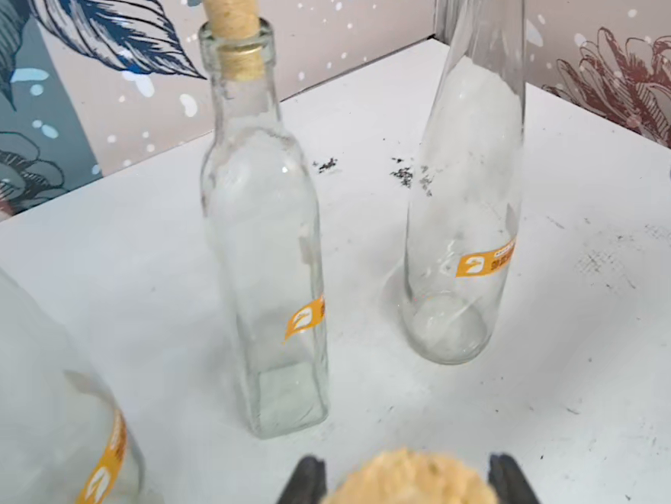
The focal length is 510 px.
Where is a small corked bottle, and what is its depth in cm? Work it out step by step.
Position in the image: (262, 216)
Edges: (205, 214), (314, 191)
Span in pixels = sqrt((314 - 205)^2 + (214 - 191)^2) = 111 px
True span: about 5.1 cm
Distance from the camera = focal length * true span / span in pixels = 510 * 5.1 / 111 = 23.4 cm
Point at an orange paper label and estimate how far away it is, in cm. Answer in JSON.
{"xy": [308, 318], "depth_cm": 28.3}
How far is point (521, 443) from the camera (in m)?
0.353
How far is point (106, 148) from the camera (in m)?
0.565
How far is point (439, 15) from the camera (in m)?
0.878
